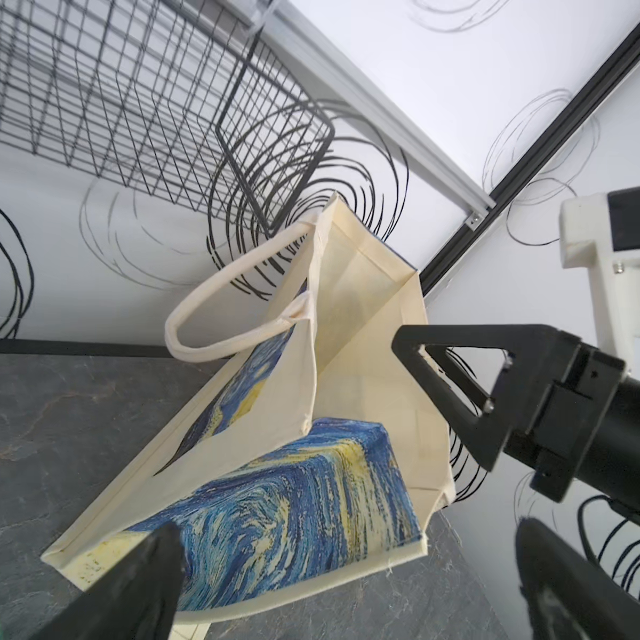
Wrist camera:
how much to nudge the hand left or right for the canvas bag at <313, 367>
Use a full sentence.

Seen from the wrist camera, the canvas bag at <313, 367> is offset from the fingertips by 2.0 cm left.

How much more forward travel do the fingers need to be level with the canvas bag at <313, 367>? Use a full sentence.

In the gripper's forward direction, the gap from the tips to the canvas bag at <313, 367> measures 11.7 cm.

